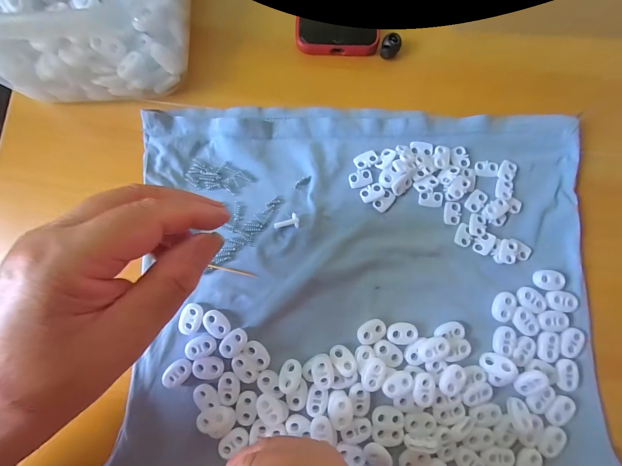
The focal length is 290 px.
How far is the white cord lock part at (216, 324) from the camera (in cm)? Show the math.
Edges: (206, 312), (227, 334)
Actual span: about 2.2 cm
Span in the image = sqrt((227 - 206)^2 + (334 - 312)^2) = 30 px
Depth = focal length * actual span / span in the image = 290 * 2.2 / 30 = 21.3 cm
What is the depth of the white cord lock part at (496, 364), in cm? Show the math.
Edges: (479, 357), (518, 374)
Actual span: about 3.0 cm
Span in the image = sqrt((518 - 479)^2 + (374 - 357)^2) = 43 px
Depth = focal length * actual span / span in the image = 290 * 3.0 / 43 = 20.2 cm
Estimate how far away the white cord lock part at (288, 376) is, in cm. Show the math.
Edges: (295, 359), (284, 393)
Actual span: about 2.6 cm
Span in the image = sqrt((295 - 284)^2 + (393 - 359)^2) = 36 px
Depth = focal length * actual span / span in the image = 290 * 2.6 / 36 = 20.9 cm
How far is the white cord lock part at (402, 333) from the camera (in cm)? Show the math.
Edges: (386, 333), (418, 333)
Actual span: about 2.3 cm
Span in the image = 418 - 386 = 32 px
Depth = focal length * actual span / span in the image = 290 * 2.3 / 32 = 20.8 cm
